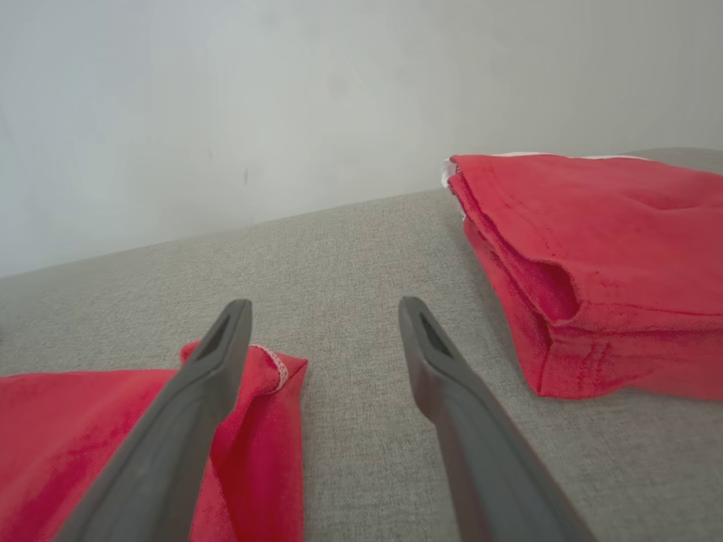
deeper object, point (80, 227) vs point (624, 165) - point (80, 227)
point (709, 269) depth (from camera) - 0.140 m
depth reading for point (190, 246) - 0.319 m
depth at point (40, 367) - 0.198 m
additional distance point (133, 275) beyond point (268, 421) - 0.146 m
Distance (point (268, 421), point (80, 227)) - 0.523 m
